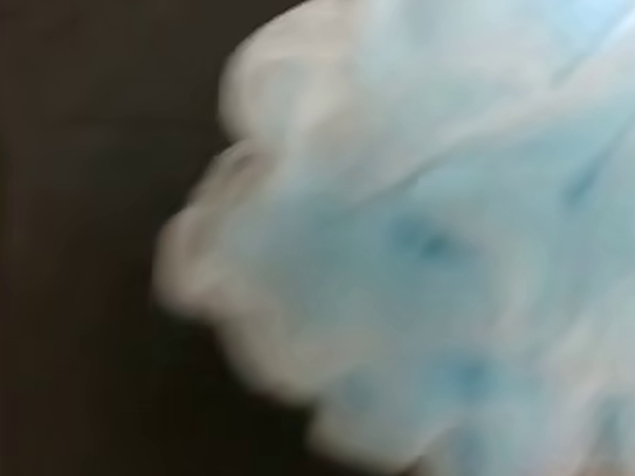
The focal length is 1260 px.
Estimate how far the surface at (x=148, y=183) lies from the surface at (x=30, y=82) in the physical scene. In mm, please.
52

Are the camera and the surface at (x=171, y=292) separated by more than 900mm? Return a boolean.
False

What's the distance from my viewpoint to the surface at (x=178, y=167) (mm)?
453

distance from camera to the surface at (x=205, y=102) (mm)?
463

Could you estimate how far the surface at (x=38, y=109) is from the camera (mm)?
431

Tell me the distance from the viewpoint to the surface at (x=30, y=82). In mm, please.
432

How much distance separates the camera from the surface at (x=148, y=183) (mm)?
446

